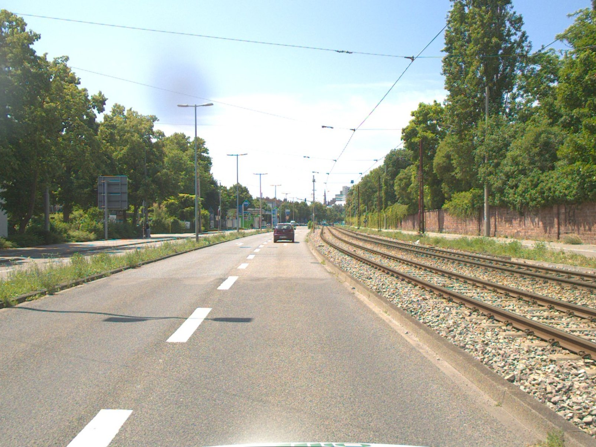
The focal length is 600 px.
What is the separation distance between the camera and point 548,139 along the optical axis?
1357 inches

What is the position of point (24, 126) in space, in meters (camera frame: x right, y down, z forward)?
(-18.07, -6.11, 39.45)

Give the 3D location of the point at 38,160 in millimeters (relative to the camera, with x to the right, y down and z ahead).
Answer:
(-15315, -3560, 35331)

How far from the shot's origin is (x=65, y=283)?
566 inches

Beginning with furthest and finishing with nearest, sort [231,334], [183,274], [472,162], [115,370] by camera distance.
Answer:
[472,162], [183,274], [231,334], [115,370]

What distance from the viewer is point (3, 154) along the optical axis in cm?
3295

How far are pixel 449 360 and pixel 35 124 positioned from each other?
1373 inches

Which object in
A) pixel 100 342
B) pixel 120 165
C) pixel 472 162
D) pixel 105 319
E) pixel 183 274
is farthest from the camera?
pixel 120 165

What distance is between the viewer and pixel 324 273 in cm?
1906

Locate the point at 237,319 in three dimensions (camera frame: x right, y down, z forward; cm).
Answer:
(-100, 150, 979)

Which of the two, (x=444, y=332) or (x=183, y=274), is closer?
(x=444, y=332)

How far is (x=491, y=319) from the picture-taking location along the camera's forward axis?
8.70 meters

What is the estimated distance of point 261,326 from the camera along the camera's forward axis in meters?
9.06

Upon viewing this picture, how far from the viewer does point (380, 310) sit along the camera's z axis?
10712mm

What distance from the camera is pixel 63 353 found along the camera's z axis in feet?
23.7

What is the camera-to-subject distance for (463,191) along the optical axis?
56311mm

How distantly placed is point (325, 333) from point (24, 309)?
231 inches

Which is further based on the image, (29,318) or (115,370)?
(29,318)

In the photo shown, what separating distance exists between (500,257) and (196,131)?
2202 cm

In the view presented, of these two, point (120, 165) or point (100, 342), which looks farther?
point (120, 165)

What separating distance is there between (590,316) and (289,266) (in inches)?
540

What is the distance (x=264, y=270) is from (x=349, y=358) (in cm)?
1349

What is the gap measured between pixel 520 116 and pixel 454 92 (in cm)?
645
